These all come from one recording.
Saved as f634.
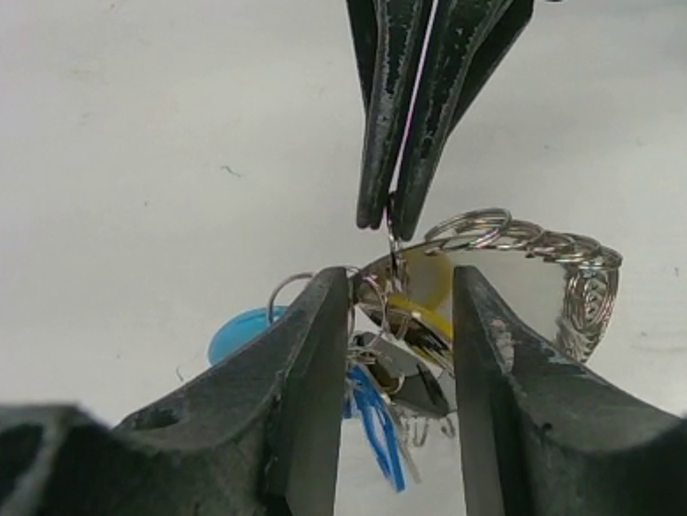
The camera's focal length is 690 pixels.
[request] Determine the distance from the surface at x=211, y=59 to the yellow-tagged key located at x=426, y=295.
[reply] 0.405 meters
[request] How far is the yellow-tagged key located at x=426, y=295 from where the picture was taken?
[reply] 0.163 meters
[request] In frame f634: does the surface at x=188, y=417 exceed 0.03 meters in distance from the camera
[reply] yes
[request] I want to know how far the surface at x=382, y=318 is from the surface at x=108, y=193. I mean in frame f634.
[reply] 0.349 meters
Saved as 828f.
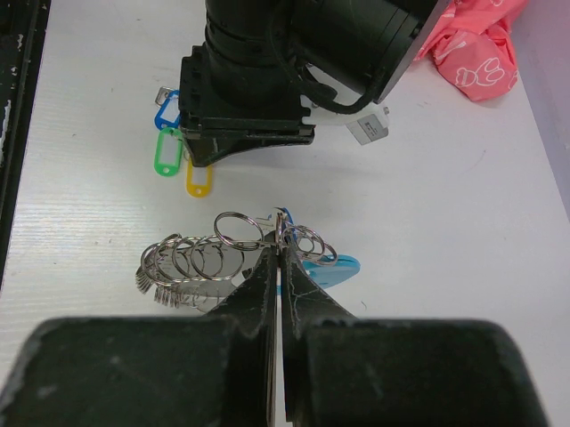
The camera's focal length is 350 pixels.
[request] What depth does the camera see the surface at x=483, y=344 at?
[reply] 0.033 meters
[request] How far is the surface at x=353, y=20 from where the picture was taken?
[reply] 0.145 meters
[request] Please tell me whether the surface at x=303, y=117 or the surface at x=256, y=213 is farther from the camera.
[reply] the surface at x=256, y=213
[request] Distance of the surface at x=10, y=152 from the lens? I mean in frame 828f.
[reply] 0.277 meters
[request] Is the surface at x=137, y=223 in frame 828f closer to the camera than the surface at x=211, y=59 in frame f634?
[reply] yes
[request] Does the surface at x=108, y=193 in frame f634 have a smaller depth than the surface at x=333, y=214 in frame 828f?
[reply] no
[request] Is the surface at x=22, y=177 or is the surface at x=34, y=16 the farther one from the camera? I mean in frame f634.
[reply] the surface at x=34, y=16
